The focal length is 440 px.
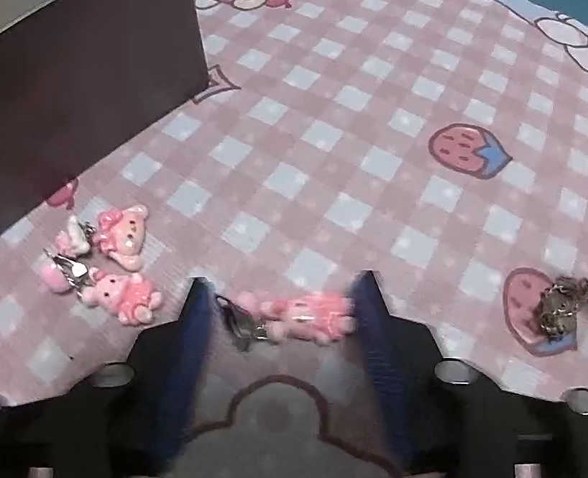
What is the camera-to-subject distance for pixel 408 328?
0.323ft

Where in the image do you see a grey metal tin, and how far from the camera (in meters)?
(14, 80), 0.111 meters

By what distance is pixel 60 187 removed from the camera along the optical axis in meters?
0.154

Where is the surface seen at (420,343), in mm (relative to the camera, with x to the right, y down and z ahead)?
(28, 23, 93)

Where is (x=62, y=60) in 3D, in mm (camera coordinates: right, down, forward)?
(-74, -56, 120)

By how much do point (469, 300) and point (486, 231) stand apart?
1.07 inches

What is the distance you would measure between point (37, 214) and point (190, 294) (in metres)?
0.082

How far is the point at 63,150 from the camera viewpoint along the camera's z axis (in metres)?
0.144

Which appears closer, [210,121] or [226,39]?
[210,121]

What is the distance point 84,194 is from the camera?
0.153 metres

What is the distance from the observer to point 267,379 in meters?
0.121

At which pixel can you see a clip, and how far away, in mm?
[293,313], 125 mm

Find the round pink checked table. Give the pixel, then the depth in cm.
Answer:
(432, 80), 18.0 cm

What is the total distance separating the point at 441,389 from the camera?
0.253 feet

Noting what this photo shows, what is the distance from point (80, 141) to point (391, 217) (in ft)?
0.376

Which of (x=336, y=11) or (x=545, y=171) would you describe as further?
(x=336, y=11)

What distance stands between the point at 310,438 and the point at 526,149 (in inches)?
5.29

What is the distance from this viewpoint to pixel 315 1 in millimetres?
211

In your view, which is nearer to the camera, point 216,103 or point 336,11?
point 216,103

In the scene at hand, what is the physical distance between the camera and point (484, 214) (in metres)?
0.146
